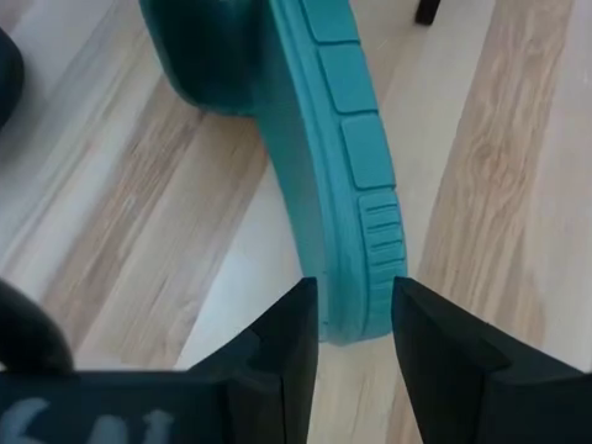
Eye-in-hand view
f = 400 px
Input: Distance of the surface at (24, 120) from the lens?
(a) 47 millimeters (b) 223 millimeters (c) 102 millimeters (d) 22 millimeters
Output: b
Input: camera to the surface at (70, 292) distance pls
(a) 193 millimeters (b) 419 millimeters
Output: a
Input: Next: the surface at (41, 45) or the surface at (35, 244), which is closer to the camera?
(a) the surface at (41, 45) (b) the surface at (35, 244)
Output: b
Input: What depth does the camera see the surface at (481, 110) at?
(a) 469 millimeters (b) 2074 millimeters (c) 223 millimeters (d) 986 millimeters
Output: c
